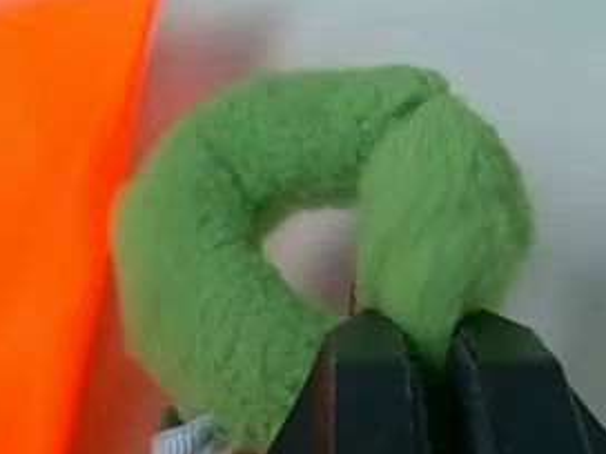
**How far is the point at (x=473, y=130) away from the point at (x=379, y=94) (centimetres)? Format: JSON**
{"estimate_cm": 1.6}

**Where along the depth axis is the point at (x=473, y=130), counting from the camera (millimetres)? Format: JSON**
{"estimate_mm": 102}

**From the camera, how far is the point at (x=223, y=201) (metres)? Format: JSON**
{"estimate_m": 0.113}

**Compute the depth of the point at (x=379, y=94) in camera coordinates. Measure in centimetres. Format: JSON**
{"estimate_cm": 11.4}

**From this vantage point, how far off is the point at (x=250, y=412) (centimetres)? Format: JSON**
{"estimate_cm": 9.6}

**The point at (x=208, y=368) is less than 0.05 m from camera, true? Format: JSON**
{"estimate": false}

